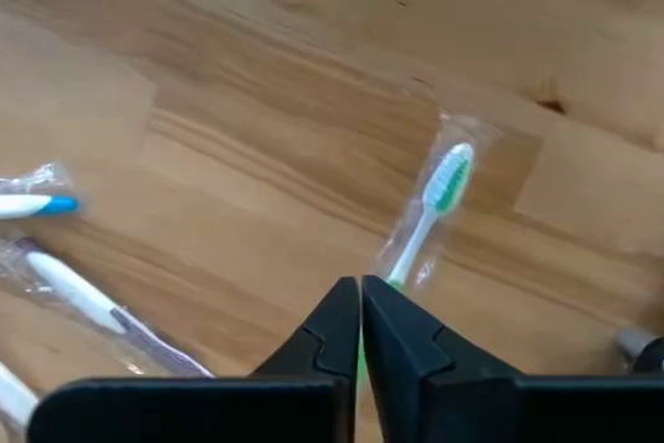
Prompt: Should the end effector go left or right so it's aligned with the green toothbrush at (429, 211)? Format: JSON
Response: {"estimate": "right"}

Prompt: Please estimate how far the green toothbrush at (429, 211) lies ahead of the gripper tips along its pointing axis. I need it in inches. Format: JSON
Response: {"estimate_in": 2.8}

